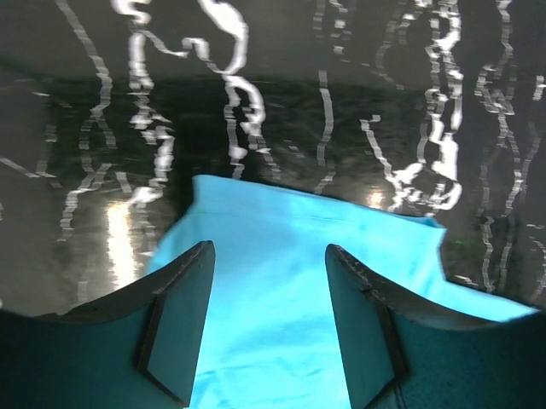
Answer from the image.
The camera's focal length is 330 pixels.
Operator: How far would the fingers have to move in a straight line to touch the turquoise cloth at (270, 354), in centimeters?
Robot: 8.1 centimeters
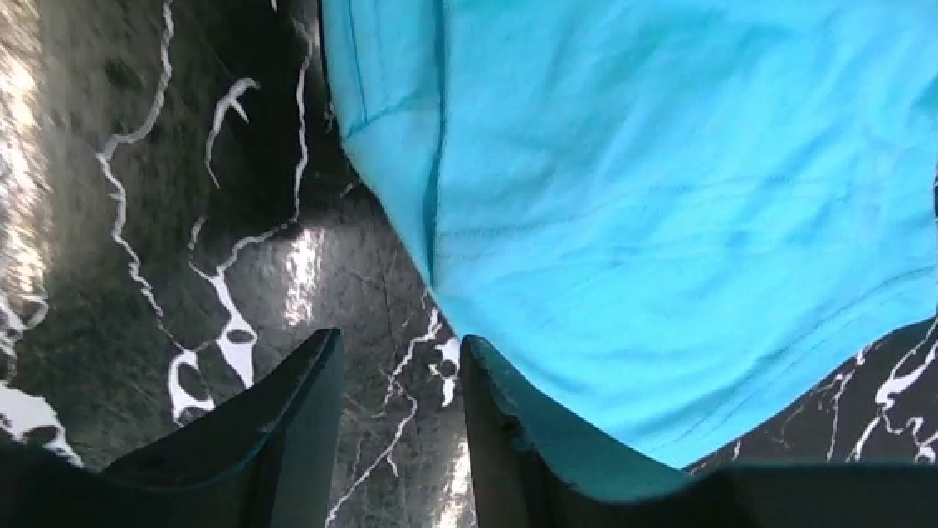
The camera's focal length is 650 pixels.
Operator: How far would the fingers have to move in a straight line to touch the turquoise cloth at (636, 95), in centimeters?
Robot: 9.4 centimeters
